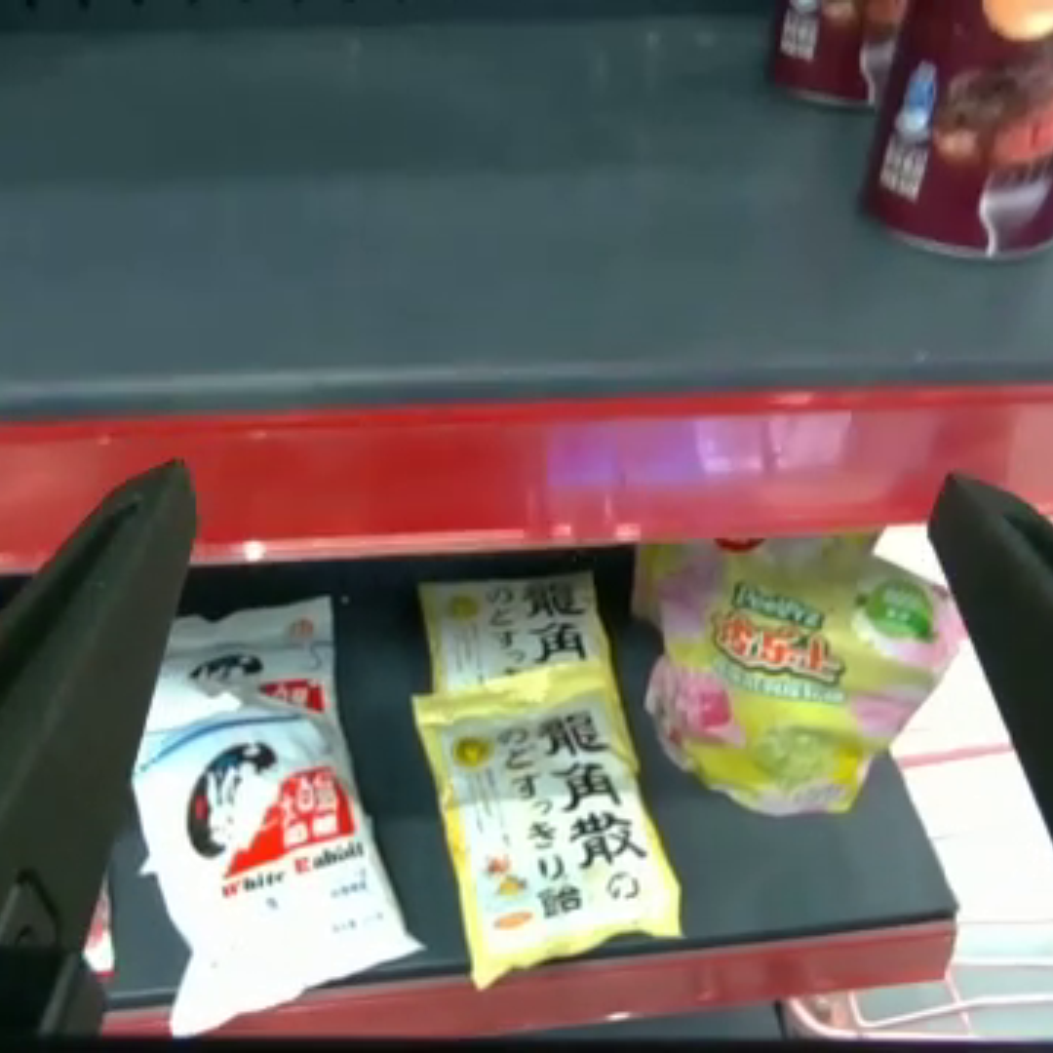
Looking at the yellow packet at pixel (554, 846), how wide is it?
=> Around 12.0 cm, I'd say.
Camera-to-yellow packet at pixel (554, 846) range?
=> I'd estimate 57.2 cm.
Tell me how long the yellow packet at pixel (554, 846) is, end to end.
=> Estimated 18.2 cm.
